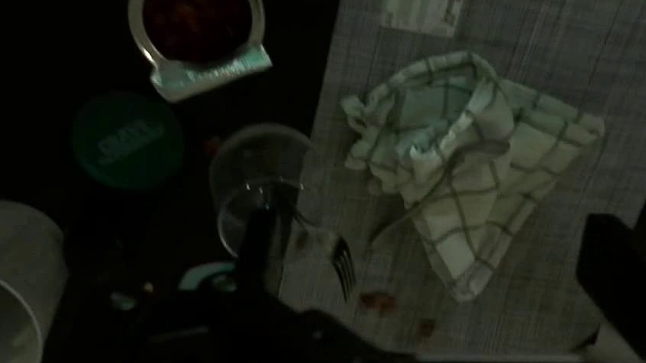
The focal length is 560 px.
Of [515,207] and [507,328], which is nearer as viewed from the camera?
[515,207]

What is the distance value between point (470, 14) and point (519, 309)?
309mm

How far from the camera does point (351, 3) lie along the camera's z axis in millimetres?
426

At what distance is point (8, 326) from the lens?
457 millimetres

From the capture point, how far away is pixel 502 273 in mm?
561

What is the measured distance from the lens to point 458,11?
17.30 inches

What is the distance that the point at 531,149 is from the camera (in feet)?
1.46

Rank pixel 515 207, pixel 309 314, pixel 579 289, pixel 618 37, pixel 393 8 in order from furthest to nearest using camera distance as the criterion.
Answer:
pixel 579 289 → pixel 515 207 → pixel 618 37 → pixel 393 8 → pixel 309 314

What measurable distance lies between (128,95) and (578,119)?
35.2 centimetres

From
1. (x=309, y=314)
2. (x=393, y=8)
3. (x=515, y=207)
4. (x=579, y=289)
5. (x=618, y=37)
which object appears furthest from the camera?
(x=579, y=289)

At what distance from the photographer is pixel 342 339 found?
0.302ft

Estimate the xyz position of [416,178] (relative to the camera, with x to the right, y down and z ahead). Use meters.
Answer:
(0.073, -0.003, 0.439)

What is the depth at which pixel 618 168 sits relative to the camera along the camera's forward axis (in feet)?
1.71

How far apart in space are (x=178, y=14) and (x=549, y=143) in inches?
11.62

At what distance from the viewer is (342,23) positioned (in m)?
0.43

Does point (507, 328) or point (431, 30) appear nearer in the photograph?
point (431, 30)

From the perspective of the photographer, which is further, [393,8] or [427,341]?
[427,341]

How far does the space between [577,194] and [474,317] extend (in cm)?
16.1

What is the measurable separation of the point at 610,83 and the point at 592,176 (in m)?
0.09

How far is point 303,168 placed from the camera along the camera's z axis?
48.4 cm

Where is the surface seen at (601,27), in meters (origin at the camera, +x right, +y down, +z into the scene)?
(0.227, -0.126, 0.459)

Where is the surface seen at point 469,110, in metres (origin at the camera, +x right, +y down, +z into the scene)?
(0.107, -0.052, 0.411)

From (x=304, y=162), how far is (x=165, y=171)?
11.6cm
